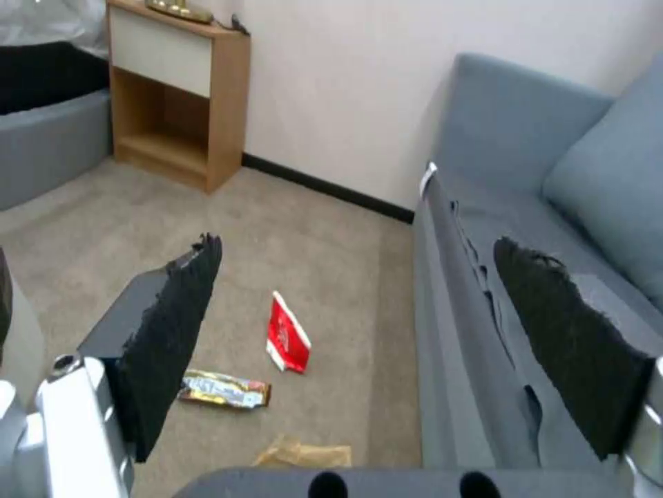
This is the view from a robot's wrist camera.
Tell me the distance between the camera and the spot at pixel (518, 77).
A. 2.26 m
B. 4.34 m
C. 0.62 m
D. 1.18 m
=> D
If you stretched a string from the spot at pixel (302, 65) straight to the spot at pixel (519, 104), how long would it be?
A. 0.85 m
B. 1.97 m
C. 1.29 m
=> A
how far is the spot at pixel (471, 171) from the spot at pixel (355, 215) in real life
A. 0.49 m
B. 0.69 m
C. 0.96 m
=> A
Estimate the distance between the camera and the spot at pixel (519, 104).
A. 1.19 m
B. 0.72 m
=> A
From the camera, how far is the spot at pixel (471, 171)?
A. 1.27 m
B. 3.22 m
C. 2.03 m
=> A
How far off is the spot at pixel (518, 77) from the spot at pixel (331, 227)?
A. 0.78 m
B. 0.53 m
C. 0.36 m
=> A
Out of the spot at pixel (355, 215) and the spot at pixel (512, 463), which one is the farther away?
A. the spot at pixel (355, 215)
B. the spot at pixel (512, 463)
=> A
